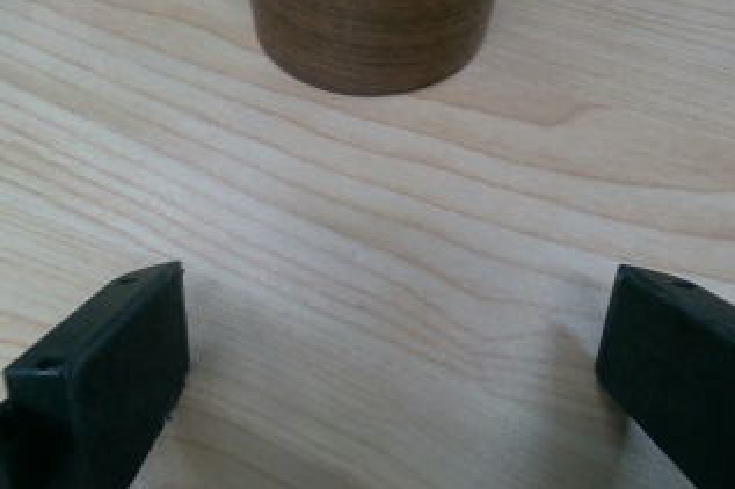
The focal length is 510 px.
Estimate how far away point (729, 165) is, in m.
0.13
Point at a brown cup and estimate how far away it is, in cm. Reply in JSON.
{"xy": [362, 42], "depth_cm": 12.1}
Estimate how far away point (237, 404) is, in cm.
9.9
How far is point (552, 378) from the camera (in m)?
0.10
